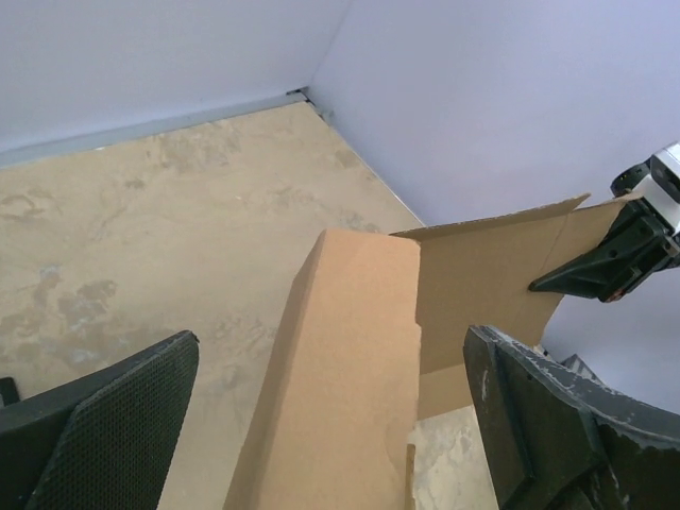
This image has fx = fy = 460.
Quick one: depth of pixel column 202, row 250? about 23.2 inches
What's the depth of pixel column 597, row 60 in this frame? about 24.5 inches
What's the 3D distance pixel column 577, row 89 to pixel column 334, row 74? about 17.8 inches
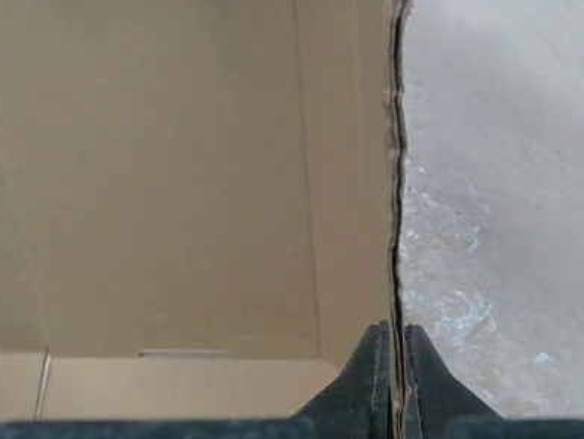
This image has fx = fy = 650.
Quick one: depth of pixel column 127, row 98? about 14.2 inches
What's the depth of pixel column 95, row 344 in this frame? about 16.7 inches
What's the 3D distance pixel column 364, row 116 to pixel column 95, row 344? about 8.7 inches
